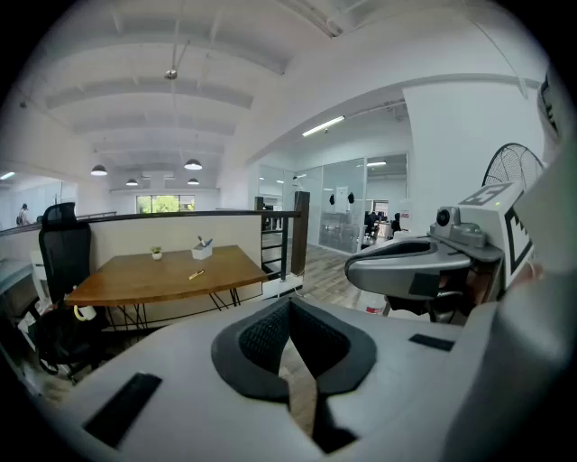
- Work out which of the spot at (179, 277) and the white pen holder seen at (203, 251) is closer to the camera.
- the spot at (179, 277)
- Is the camera closer to the spot at (376, 224) than to the spot at (252, 232)?
- nope
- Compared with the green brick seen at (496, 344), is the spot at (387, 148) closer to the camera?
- no green brick in this image
